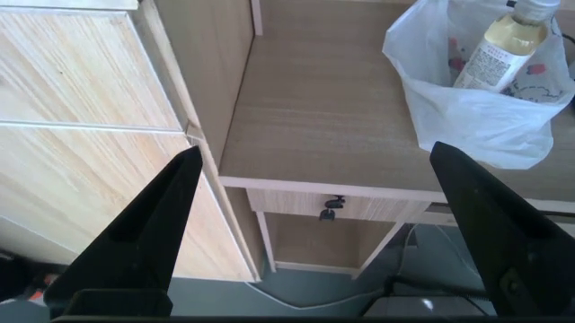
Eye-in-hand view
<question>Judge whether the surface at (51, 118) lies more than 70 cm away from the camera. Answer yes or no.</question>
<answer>No</answer>
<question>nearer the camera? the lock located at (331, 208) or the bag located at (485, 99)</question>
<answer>The bag is closer.</answer>
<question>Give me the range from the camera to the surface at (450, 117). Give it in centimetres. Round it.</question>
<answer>The camera is 37 cm from the surface at (450, 117).</answer>
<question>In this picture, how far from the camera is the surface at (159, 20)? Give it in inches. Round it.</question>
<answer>Approximately 9 in.</answer>
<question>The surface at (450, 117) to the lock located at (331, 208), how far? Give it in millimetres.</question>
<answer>About 193 mm.</answer>
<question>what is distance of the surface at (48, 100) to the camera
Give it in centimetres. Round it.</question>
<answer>Somewhere near 28 cm.</answer>
